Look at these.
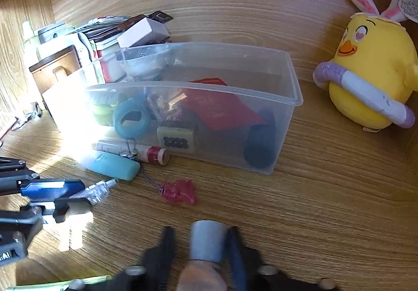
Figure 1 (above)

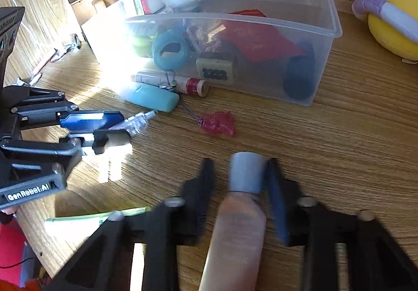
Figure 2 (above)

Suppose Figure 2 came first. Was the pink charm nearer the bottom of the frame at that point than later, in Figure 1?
no
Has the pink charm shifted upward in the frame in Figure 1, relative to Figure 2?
no
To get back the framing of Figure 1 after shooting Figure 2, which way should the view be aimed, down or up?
up
